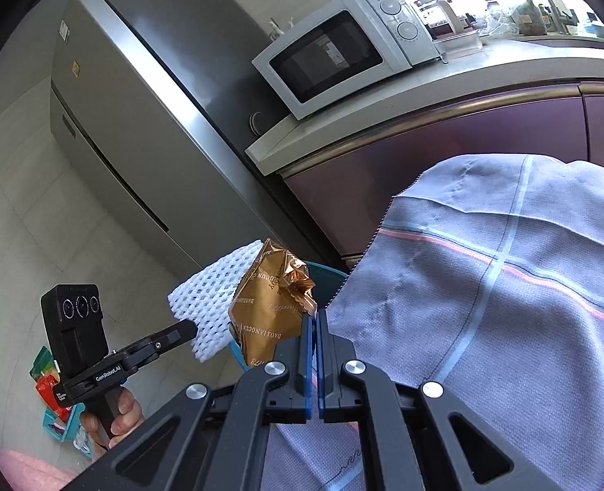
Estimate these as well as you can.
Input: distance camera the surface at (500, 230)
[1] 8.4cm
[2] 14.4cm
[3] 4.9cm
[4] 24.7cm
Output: 2
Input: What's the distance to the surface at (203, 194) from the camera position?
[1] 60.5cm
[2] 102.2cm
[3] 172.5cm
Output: 1
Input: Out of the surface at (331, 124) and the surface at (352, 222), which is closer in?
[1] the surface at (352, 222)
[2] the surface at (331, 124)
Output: 2
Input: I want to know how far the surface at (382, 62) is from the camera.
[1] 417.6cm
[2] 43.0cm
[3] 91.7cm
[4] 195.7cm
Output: 2
